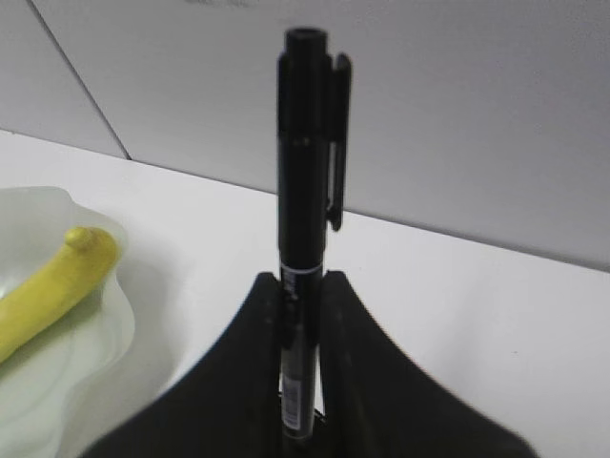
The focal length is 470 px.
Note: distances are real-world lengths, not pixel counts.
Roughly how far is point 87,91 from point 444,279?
0.28 m

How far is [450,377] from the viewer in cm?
26.7

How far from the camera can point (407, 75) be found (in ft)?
0.74

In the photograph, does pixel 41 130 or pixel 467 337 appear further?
pixel 41 130

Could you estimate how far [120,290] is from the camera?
0.27 m

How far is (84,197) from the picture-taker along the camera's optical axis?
0.38 metres

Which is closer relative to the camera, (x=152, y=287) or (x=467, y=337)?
(x=467, y=337)

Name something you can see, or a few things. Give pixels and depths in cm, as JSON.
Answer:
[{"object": "black pen", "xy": [305, 191], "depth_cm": 9.1}]

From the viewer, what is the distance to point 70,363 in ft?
0.97

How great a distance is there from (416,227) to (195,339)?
0.17 meters

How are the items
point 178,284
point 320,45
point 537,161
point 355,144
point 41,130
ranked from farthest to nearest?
point 41,130 > point 178,284 > point 355,144 > point 537,161 > point 320,45

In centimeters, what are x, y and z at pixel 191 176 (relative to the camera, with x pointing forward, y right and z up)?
(37.7, -9.3, 2.9)

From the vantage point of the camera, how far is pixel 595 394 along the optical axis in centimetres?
25.4

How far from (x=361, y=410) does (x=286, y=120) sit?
5.0 cm

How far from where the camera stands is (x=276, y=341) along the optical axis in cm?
9.6

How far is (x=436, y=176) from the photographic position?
278mm

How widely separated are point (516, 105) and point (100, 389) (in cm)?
27.8

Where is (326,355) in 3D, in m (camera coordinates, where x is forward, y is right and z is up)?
(0.101, 0.004, -0.031)
